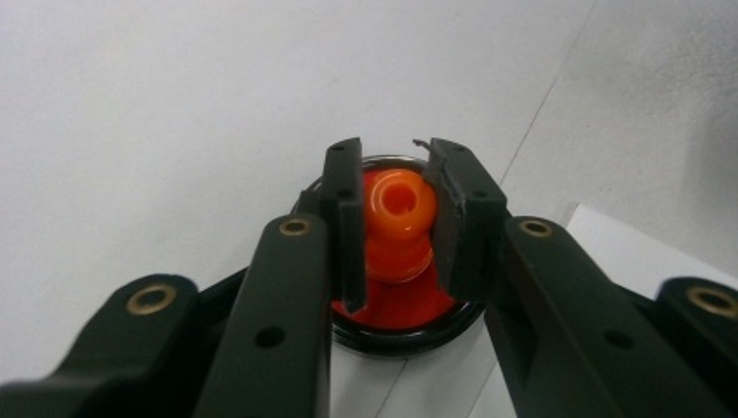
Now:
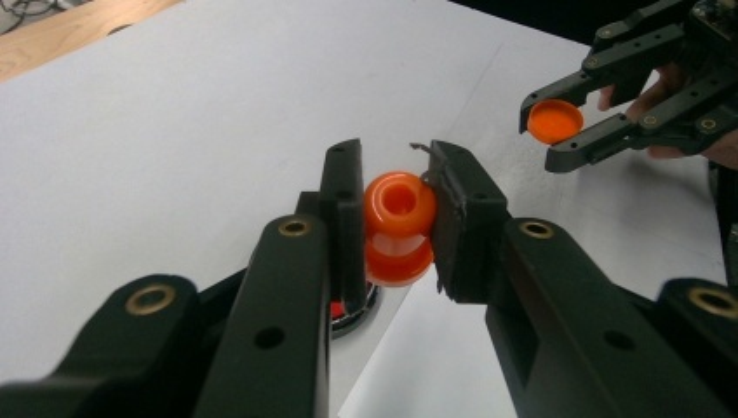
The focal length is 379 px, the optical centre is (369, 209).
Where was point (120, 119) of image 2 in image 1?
[121, 33]
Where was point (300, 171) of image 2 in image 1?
[359, 92]
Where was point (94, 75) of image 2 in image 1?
out of view
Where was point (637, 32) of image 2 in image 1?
moved
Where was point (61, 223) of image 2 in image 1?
[38, 173]
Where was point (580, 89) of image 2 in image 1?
moved
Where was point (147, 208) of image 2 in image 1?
[148, 150]
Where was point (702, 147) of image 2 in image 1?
moved
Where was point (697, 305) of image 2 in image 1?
on the gripper
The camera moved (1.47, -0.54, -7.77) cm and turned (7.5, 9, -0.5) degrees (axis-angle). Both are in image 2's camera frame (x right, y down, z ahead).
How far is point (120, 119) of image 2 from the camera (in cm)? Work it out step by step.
Same point in image 1: (121, 33)
Lens distortion: small
Corrected for the turn = (121, 33) rotated by (-7.5, -9, 0.5) degrees = (44, 70)
Shift in x = 44 - 120 = -76 px
Pixels from centre = 44 - 369 = -325 px
Depth = (focal length × move right - pixels from centre × move ahead) / shift = (379 × 1.47 - (-325) × (-7.77)) / (-76) = (557.13 - 2525.25) / (-76) = -1968.12 / (-76) = 25.9 cm
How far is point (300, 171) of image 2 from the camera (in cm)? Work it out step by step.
Same point in image 1: (359, 92)
Lens distortion: small
Corrected for the turn = (359, 92) rotated by (-7.5, -9, 0.5) degrees = (301, 143)
Shift in y = 143 - 171 = -28 px
Pixels from centre = 143 - 209 = -66 px
Depth = (focal length × move down - pixels from centre × move ahead) / shift = (379 × (-0.54) - (-66) × (-7.77)) / (-28) = (-204.66 - 512.82) / (-28) = -717.48 / (-28) = 25.6 cm
